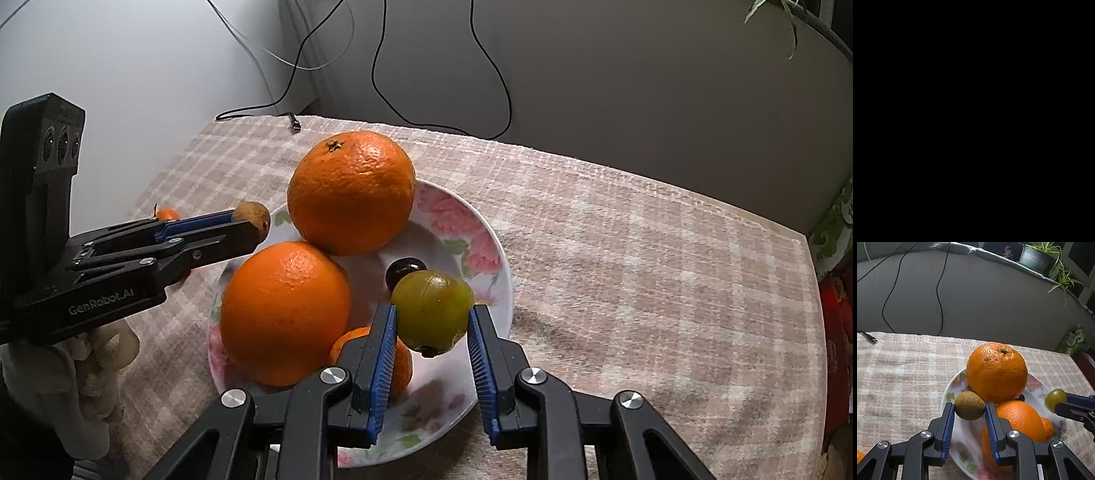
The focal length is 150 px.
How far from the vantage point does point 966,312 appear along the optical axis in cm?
54.2

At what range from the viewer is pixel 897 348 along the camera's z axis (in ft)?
0.72

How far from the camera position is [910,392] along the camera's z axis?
0.17m

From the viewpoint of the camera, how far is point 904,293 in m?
0.41

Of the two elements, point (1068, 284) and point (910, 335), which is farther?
point (1068, 284)

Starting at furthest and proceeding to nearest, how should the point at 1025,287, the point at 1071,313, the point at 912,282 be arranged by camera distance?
the point at 1071,313 > the point at 1025,287 > the point at 912,282

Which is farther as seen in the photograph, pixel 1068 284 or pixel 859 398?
pixel 1068 284

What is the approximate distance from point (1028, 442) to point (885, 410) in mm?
157

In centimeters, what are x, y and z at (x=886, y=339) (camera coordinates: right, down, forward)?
(-16.3, -4.1, 22.7)

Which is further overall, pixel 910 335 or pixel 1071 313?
pixel 1071 313

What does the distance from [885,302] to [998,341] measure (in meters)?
0.52

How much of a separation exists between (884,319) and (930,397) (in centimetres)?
42.7

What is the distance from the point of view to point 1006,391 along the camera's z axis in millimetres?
146

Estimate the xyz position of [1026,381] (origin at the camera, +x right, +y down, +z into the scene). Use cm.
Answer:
(5.9, 2.4, 16.1)

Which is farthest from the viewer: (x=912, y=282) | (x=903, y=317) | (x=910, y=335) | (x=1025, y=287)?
(x=1025, y=287)

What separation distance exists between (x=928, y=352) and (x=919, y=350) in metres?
0.01

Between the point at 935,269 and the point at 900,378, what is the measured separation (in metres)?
0.38

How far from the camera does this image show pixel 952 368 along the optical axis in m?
0.23

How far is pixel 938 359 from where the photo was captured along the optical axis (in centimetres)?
23.4

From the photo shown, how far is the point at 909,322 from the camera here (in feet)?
1.62

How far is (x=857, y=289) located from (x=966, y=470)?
0.57 m

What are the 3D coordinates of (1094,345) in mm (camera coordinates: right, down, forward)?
(1013, -152, 939)

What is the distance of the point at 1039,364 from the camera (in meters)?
0.33
